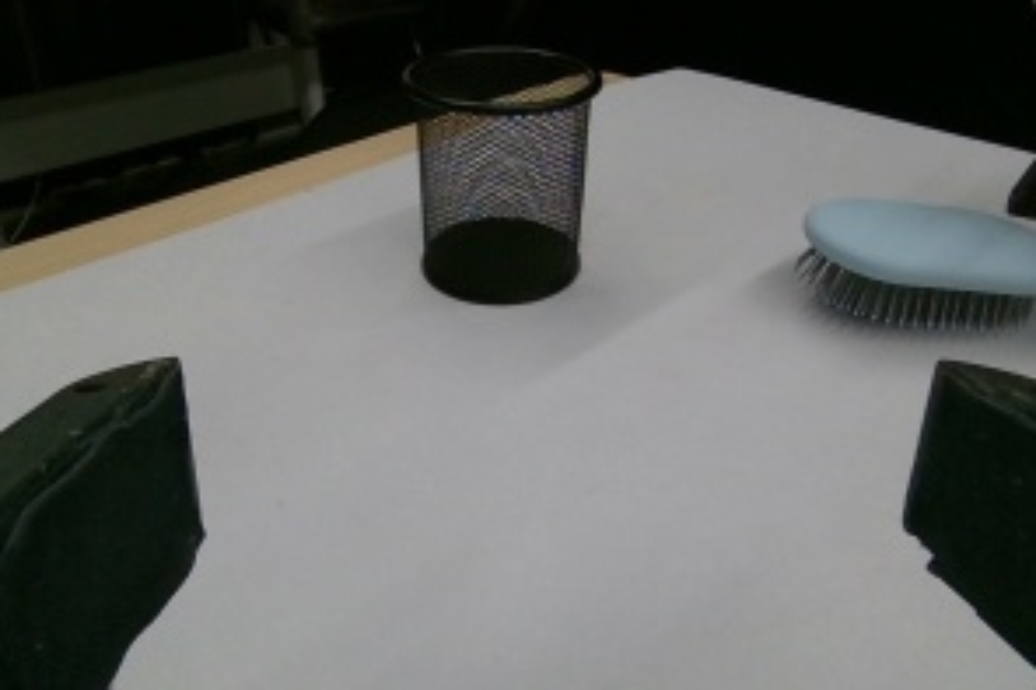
Input: I'm wondering whether the cup is less wide than 5.7 in. Answer yes or no.
Output: yes
Input: How long is the cup at its longest point?
Output: 5.0 in
